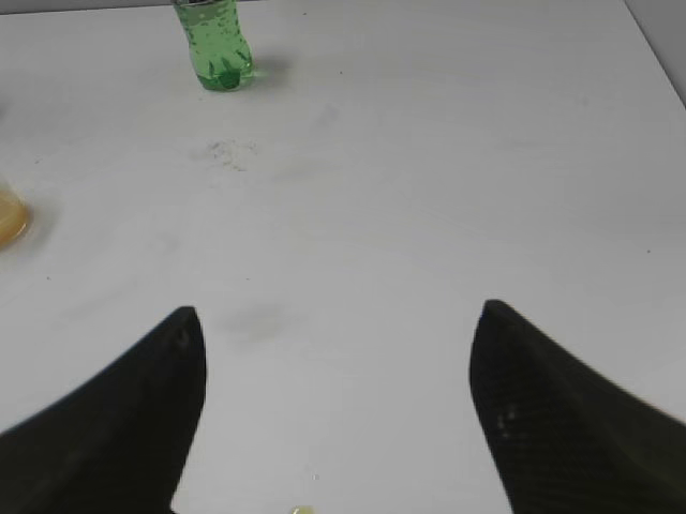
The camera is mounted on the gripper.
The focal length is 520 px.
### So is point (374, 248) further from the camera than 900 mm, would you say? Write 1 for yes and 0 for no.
0

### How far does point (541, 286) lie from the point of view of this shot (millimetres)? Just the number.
381

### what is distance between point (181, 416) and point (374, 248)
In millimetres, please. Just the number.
314

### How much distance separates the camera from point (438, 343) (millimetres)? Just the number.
359

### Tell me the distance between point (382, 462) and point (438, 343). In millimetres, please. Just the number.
87

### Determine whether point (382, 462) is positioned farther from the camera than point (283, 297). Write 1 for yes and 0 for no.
0

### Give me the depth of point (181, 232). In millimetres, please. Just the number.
432

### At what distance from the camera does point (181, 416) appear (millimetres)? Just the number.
102

